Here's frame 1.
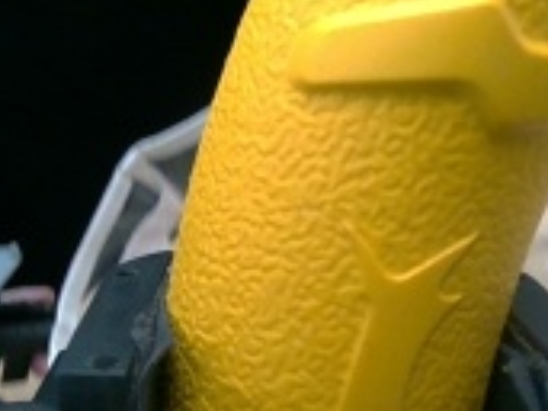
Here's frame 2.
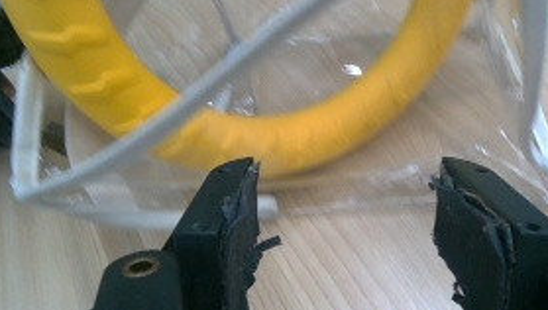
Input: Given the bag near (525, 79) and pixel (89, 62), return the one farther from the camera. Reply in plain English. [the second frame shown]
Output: Farther: the bag near (525, 79)
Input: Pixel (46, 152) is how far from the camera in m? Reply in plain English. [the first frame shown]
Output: Approximately 1.303 metres.
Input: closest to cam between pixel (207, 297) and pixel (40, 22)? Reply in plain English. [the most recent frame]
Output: Pixel (207, 297) is nearer.
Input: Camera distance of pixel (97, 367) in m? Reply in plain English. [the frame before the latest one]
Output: Around 0.074 metres.
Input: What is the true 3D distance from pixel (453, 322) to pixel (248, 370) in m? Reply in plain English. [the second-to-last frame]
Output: Approximately 0.022 metres.
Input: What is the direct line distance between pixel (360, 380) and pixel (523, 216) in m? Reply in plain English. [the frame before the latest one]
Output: It's about 0.024 metres.
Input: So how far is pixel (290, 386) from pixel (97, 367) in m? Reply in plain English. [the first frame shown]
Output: Roughly 0.021 metres in a straight line.
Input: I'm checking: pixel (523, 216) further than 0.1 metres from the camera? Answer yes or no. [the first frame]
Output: no
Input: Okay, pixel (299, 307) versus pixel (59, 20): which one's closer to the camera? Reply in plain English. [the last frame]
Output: Pixel (59, 20) is nearer the lens.
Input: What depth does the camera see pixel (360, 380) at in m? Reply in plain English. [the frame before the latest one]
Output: Roughly 0.072 metres.
